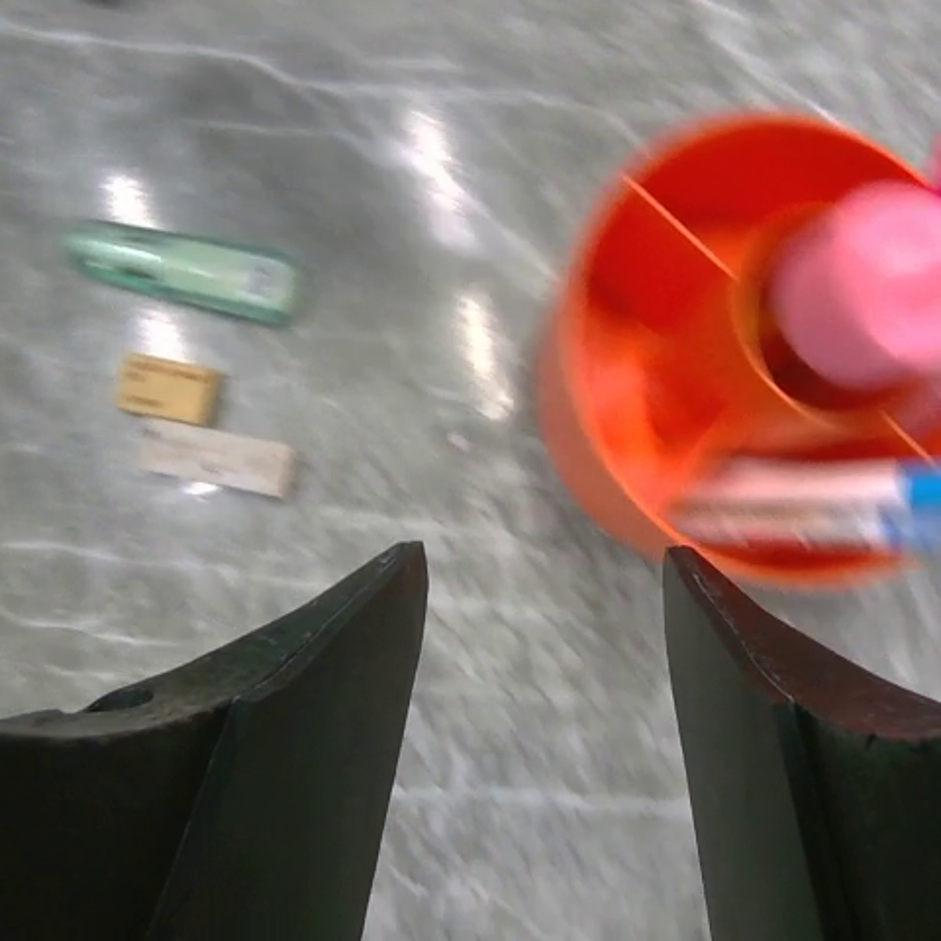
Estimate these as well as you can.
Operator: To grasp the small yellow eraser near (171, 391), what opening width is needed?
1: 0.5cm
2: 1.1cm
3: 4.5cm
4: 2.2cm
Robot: 4
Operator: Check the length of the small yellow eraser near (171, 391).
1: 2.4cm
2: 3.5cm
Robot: 2
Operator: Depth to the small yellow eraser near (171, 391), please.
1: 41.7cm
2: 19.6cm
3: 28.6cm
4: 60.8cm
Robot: 3
